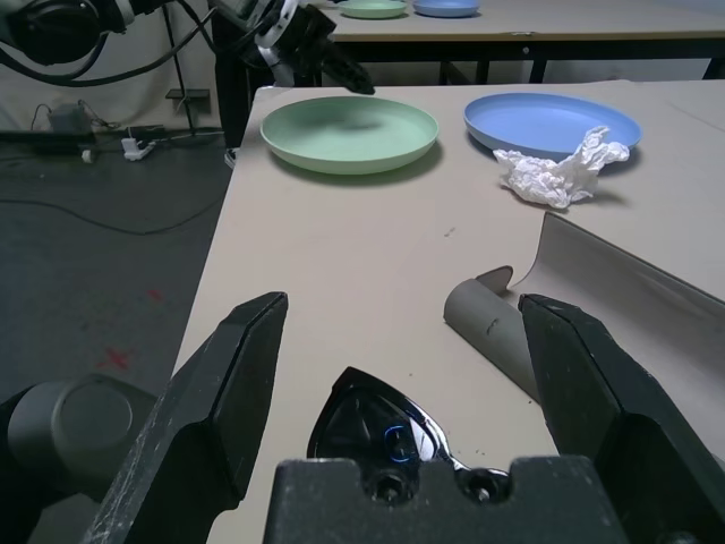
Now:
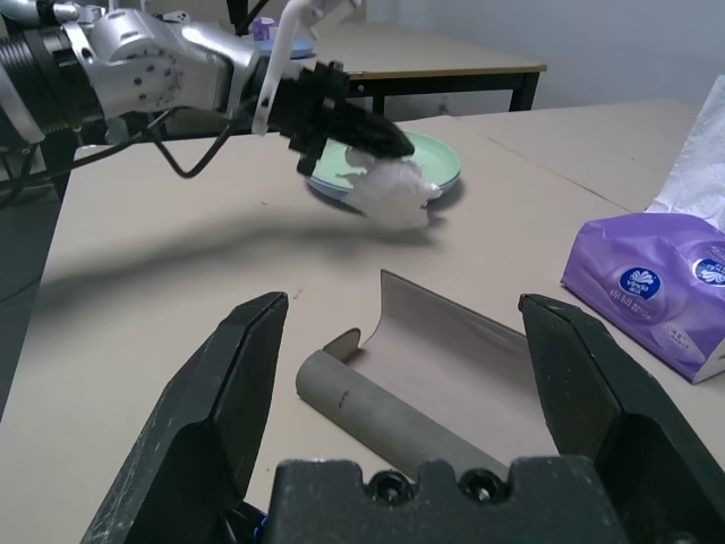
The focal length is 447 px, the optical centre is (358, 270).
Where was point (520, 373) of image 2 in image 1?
[692, 338]
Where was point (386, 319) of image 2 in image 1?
[540, 264]
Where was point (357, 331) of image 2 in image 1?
[509, 269]
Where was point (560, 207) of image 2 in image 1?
out of view
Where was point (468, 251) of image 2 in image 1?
[638, 217]
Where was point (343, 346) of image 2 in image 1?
[495, 281]
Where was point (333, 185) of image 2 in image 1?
[493, 136]
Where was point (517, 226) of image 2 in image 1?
[702, 199]
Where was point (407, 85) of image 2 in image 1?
[579, 48]
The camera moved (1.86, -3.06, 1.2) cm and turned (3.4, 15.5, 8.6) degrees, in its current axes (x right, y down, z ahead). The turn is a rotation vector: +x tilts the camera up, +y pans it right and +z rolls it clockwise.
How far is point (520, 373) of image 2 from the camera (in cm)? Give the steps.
In image 1: (692, 338)
Lens distortion: small
With the camera's turn undone = (692, 338) rotated by (-3.4, -15.5, -8.6) degrees = (541, 318)
Parallax in y = 318 - 373 = -55 px
Pixels from centre = 318 - 270 = 48 px
Depth = (focal length · move down - pixels from centre · move ahead) / parallax = (447 · (-3.06) - 48 · 1.2) / (-55) = (-1367.82 - 57.6) / (-55) = -1425.42 / (-55) = 25.9 cm
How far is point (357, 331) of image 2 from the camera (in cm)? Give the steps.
In image 1: (509, 269)
Lens distortion: small
With the camera's turn undone = (509, 269) rotated by (-3.4, -15.5, -8.6) degrees = (383, 282)
Parallax in y = 282 - 331 = -49 px
Pixels from centre = 282 - 270 = 12 px
Depth = (focal length · move down - pixels from centre · move ahead) / parallax = (447 · (-3.06) - 12 · 1.2) / (-49) = (-1367.82 - 14.4) / (-49) = -1382.22 / (-49) = 28.2 cm
